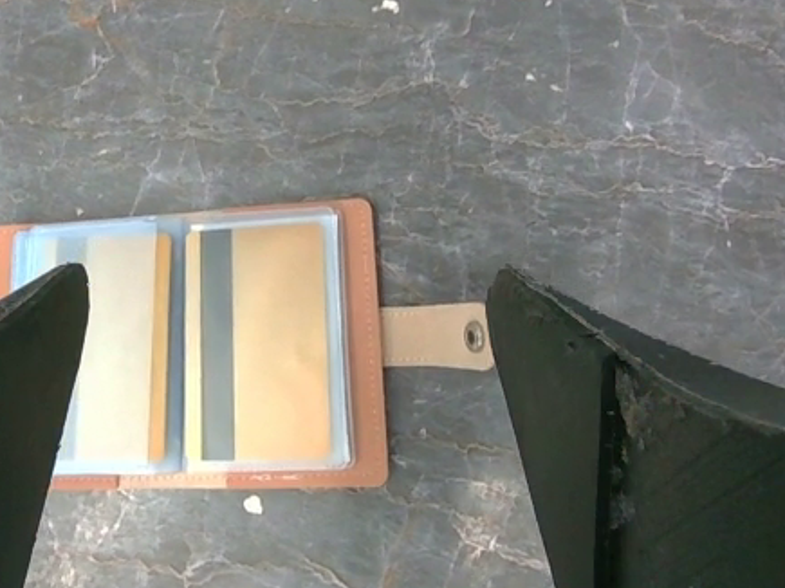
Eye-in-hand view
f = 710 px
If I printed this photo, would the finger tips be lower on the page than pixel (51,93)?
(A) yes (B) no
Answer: A
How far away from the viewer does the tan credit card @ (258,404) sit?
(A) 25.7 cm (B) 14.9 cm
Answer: A
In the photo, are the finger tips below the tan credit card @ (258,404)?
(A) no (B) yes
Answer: A
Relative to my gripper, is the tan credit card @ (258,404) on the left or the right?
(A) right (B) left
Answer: B
